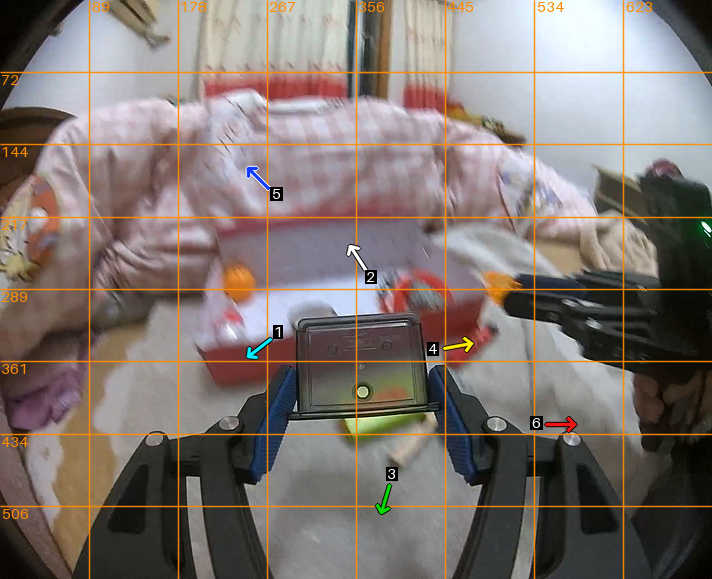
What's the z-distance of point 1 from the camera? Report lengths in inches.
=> 8.0 inches
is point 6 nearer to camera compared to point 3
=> no
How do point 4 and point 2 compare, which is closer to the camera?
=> point 4
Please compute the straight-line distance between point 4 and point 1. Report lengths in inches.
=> 8.2 inches
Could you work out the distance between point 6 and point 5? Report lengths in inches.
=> 18.3 inches
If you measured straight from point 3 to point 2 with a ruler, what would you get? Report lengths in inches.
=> 12.2 inches
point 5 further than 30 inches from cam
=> no
